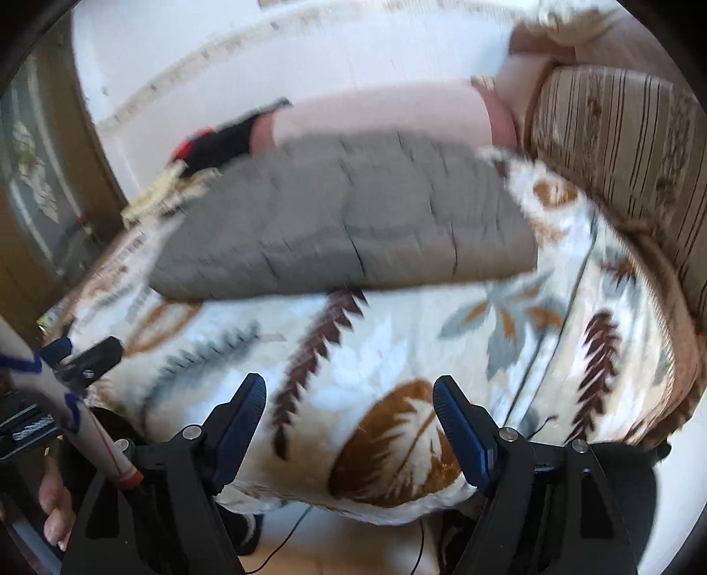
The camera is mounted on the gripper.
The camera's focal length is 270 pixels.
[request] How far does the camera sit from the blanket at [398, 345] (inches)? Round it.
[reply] About 10 inches
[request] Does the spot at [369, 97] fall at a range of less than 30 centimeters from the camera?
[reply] Nope
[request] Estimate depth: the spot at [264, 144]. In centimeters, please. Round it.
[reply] About 68 centimeters
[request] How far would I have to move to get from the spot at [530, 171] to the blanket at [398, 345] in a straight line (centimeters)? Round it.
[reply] About 56 centimeters
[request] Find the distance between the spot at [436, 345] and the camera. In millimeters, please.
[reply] About 240 millimeters
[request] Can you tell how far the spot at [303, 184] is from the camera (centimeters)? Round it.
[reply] About 31 centimeters
